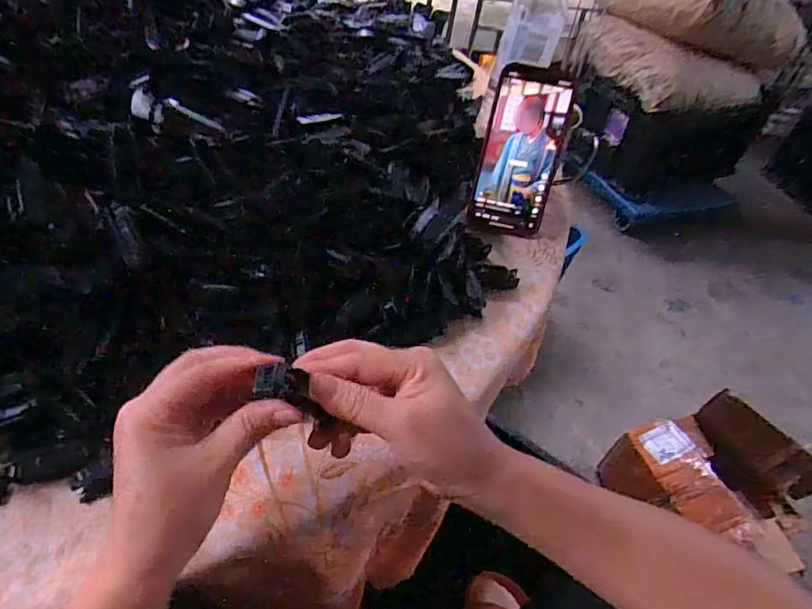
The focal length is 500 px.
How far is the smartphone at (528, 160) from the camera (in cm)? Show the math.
Opposite edges: (540, 67), (505, 231)
Real size across the line of sight ≈ 16.9 cm
Size in pixels = √((540 - 505)² + (231 - 67)²) = 168 px
Distance = focal length × real size / size in pixels = 500 × 16.9 / 168 = 50.3 cm
